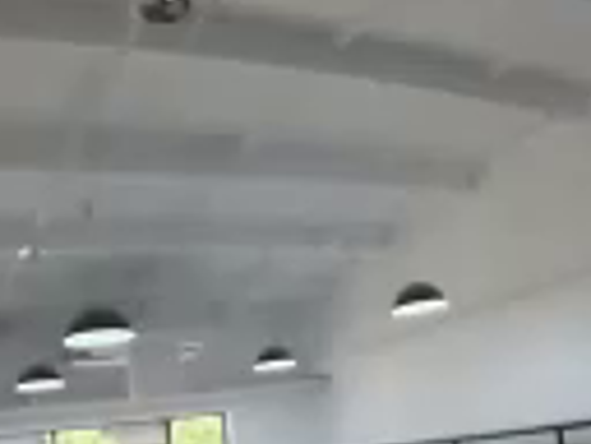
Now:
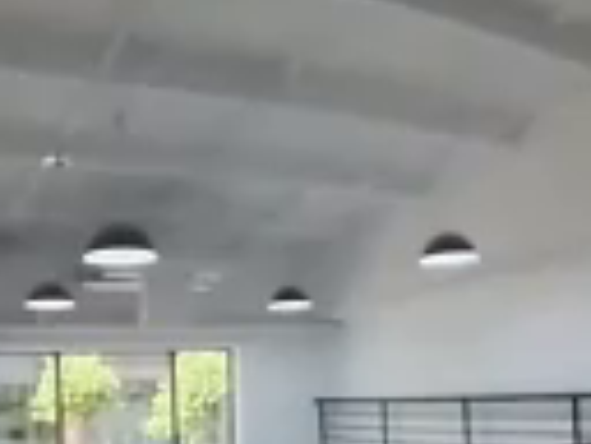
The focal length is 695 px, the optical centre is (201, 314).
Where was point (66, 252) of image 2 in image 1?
[51, 334]
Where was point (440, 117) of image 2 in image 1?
[397, 173]
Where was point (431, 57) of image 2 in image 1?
[380, 118]
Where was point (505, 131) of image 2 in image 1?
[462, 178]
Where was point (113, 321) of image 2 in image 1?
[104, 396]
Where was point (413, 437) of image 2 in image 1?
out of view
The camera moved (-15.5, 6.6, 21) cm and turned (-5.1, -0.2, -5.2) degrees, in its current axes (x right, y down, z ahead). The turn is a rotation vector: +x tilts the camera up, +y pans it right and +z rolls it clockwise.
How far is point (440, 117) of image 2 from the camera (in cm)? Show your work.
Same point in image 1: (397, 173)
Lens distortion: too large to triangulate
Estimated depth ≈ 593.0 cm
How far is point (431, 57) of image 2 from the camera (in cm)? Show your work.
Same point in image 1: (380, 118)
Lens distortion: too large to triangulate
Estimated depth ≈ 528.9 cm
